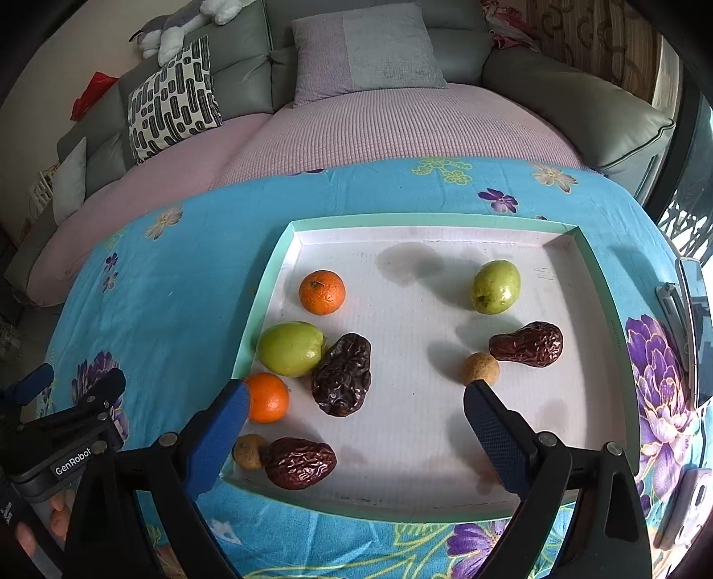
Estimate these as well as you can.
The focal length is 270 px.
the depth move for the blue flowered cloth seen at (159, 302) to reach the tray seen at (412, 459), relative to the camera, is closer
Pushing the blue flowered cloth seen at (159, 302) to the wrinkled brown date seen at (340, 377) moves it, in depth from the camera, closer
To reach the blue flowered cloth seen at (159, 302), the tray seen at (412, 459) would have to move horizontally in the image, toward the left.
from the camera's view, the wrinkled brown date is, relative to the blue flowered cloth seen at (159, 302), on the right.
